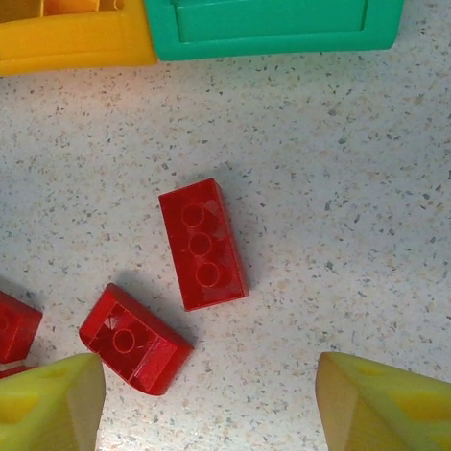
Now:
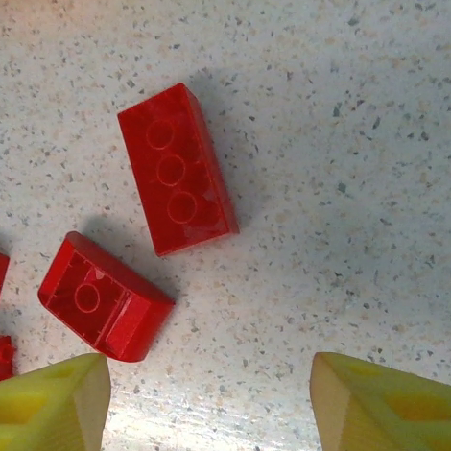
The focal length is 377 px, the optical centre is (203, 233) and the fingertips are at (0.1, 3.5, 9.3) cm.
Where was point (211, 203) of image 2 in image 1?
[229, 271]
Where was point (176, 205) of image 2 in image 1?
[203, 272]
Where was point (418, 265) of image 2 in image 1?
[385, 328]
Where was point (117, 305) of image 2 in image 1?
[150, 348]
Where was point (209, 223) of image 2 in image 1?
[227, 286]
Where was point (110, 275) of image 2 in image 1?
[143, 322]
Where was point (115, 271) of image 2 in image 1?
[145, 318]
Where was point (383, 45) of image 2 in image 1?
[363, 161]
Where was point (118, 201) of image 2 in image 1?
[149, 260]
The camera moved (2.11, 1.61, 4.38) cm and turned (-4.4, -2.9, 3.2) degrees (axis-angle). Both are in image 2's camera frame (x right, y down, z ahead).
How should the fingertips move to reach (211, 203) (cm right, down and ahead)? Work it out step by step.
In image 1: (229, 271)
Lens distortion: small
Without the rotation = (229, 271) rotated by (4.4, 2.9, -3.2) degrees = (249, 240)
Shift in x = 249 - 211 = 38 px
Pixels from centre = 249 - 203 = 46 px
Depth = (focal length × move right - pixels from centre × move ahead) / shift = (377 × 2.11 - 46 × 4.38) / 38 = (795.47 - 201.48) / 38 = 593.99 / 38 = 15.6 cm
Right of the camera = (x - centre x) × depth / focal length = (211 - 203) × 15.6 / 377 = 0.3 cm
Down from the camera = (y - centre y) × depth / focal length = (203 - 233) × 15.6 / 377 = -1.2 cm
Offset = (right, down, depth) - fingertips = (0.3, -1.2, 15.6) - (0.1, 3.5, 9.3) = (0.2, -4.7, 6.3) cm
Between the fingers? no
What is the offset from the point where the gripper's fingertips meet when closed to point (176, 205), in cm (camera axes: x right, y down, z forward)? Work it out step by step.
In image 1: (203, 272)
Lens distortion: small
Without the rotation = (203, 272) rotated by (4.4, 2.9, -3.2) degrees = (223, 242)
Shift in x = 223 - 176 = 47 px
Pixels from centre = 223 - 203 = 20 px
Depth = (focal length × move right - pixels from centre × move ahead) / shift = (377 × 2.11 - 20 × 4.38) / 47 = (795.47 - 87.6) / 47 = 707.87 / 47 = 15.1 cm
Right of the camera = (x - centre x) × depth / focal length = (176 - 203) × 15.1 / 377 = -1.1 cm
Down from the camera = (y - centre y) × depth / focal length = (205 - 233) × 15.1 / 377 = -1.1 cm
Offset = (right, down, depth) - fingertips = (-1.1, -1.1, 15.1) - (0.1, 3.5, 9.3) = (-1.2, -4.6, 5.8) cm
Between the fingers? no
